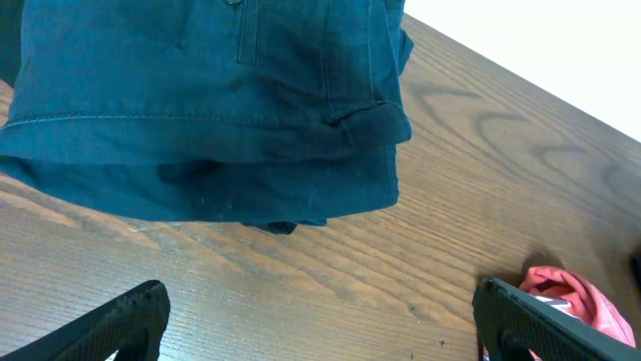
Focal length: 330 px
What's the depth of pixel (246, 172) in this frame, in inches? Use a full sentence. Measured from the camera, pixel (246, 172) is 8 in away.
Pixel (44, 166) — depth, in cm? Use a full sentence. Relative to the camera, pixel (44, 166) sits at a depth of 18 cm.
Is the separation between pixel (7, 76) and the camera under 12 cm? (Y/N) N
